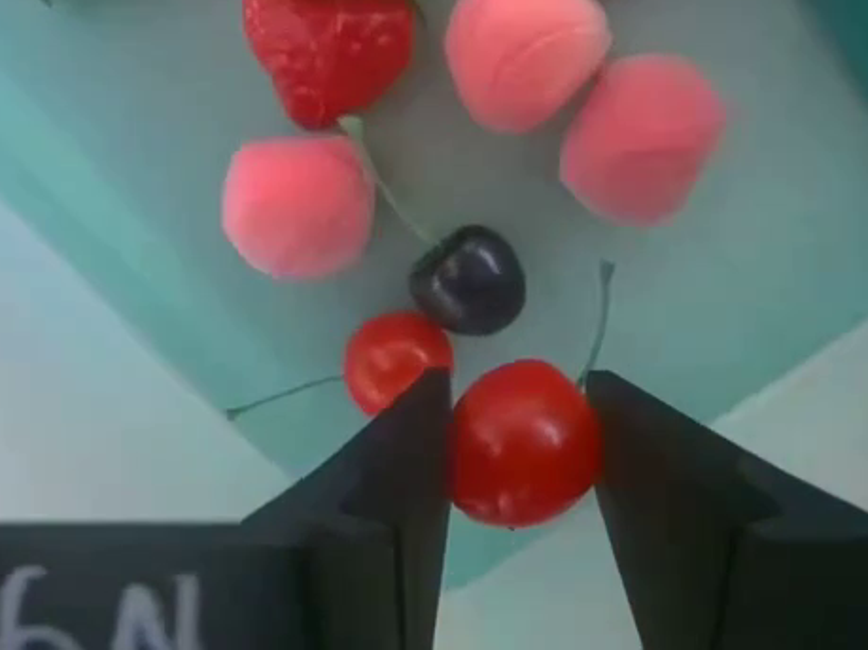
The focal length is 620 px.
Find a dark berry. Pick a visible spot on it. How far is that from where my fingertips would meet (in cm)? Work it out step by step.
Where the fingertips would meet: pixel (515, 417), depth ≈ 10.9 cm
Dark berry: pixel (468, 282), depth ≈ 13.4 cm
Ahead = object depth − fingertip depth = 13.4 − 10.9 = 2.5 cm
Right of the fingertips ≈ -0.8 cm
Down from the fingertips ≈ -2.5 cm
Straight-line distance = √(ahead² + right² + down²) = √(2.5² + (-0.8)² + (-2.5)²) = 3.6 cm
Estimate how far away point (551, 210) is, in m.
0.148
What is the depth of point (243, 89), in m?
0.142
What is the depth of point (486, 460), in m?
0.092
